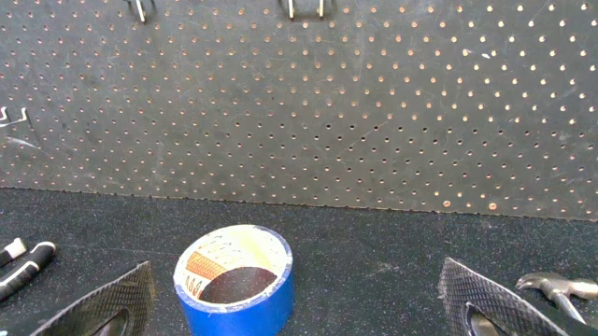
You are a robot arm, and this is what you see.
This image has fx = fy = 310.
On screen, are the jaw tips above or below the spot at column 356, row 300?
above

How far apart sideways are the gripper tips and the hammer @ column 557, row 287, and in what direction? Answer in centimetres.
right: 21.8cm

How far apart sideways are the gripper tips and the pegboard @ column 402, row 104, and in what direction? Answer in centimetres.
right: 10.3cm

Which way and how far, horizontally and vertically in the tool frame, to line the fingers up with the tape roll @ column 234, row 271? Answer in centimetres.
left: 6.3cm and down: 14.9cm

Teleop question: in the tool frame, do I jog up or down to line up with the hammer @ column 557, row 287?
down

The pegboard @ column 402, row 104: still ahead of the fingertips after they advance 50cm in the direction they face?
no

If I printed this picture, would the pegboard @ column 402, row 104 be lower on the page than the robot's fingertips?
no

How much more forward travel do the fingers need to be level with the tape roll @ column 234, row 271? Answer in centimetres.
about 13.7cm

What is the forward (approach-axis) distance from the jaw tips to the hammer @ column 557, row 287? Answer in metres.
about 0.110m

